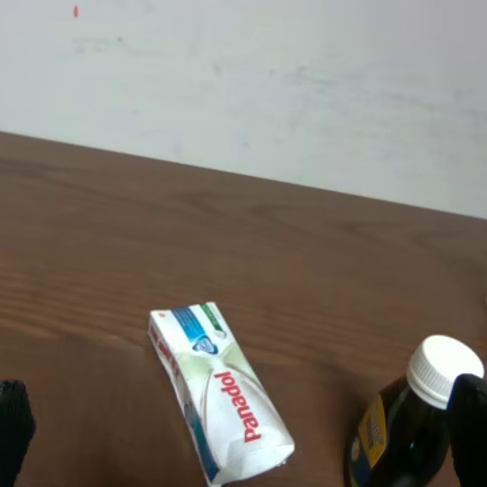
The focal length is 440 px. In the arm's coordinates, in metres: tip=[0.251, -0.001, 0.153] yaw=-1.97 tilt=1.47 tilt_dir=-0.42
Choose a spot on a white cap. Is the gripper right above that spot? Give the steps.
White cap: pixel (444, 359)
Spot straight below the gripper: below the image
Gap right in the image ≈ 0.114 m
Gap up in the image ≈ 0.085 m
Image right, in the arm's axes = (cos(yaw), sin(yaw)) = (cos(-1.97), sin(-1.97)) = (-0.389, -0.921)
Image up, in the arm's axes = (-sin(yaw), cos(yaw)) = (0.921, -0.389)
Move = gap right × image right + gap up × image up = 0.114 × (-0.389, -0.921) + 0.085 × (0.921, -0.389) = (0.034, -0.138) m
Goal = tip + move = (0.251, -0.001) + (0.034, -0.138) = (0.285, -0.139) m
Distance to move = √(0.034² + (-0.138)²) = 0.142 m
Lined up (within 0.02 m)? 0.142 ≥ 0.02, so no
